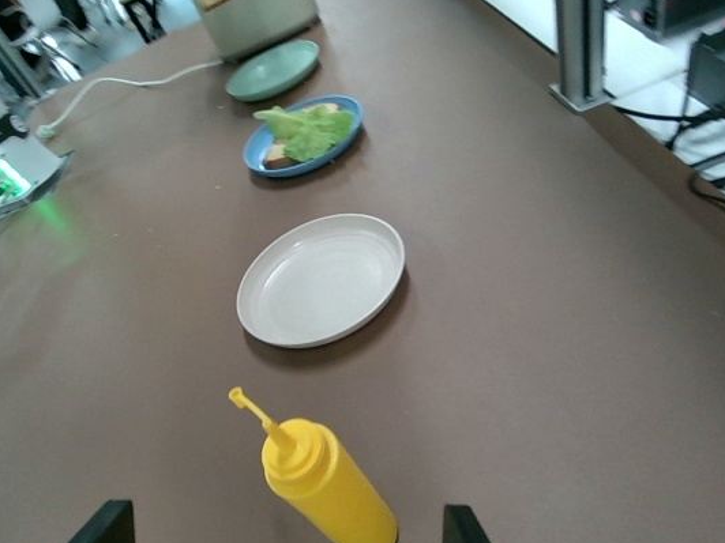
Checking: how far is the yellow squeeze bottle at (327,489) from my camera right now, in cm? around 30.4 centimeters
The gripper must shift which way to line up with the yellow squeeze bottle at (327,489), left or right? right
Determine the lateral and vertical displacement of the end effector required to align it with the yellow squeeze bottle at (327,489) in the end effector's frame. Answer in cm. right 1.2 centimeters, down 5.2 centimeters
